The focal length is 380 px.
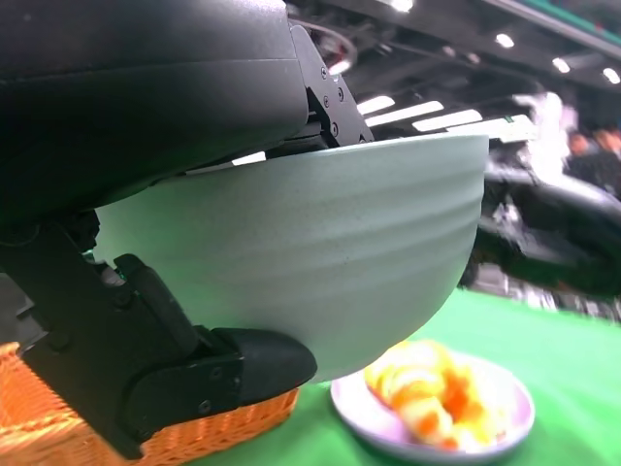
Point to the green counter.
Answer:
[543, 340]

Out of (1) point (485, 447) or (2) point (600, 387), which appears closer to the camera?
(1) point (485, 447)

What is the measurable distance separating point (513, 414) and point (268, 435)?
24.4 centimetres

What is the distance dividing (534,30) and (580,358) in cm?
470.2

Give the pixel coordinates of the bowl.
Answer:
(330, 252)

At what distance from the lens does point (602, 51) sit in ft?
13.002

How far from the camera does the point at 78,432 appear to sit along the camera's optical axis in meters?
0.271

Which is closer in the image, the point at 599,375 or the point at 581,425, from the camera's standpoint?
the point at 581,425

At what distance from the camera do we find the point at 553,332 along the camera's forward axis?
2.098 feet

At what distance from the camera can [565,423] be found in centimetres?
38.6

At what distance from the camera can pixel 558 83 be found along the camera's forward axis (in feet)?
13.951

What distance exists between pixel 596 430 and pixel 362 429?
237 millimetres

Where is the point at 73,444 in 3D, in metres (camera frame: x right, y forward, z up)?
(-0.179, 0.274, -0.154)

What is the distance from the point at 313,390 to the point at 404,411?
0.427 feet

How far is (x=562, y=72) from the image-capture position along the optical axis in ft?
13.788

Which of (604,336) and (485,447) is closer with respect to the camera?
(485,447)

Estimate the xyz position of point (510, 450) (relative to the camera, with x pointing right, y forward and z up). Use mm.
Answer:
(178, 344, -199)

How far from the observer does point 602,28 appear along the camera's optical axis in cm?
382.8

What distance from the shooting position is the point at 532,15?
12.917ft
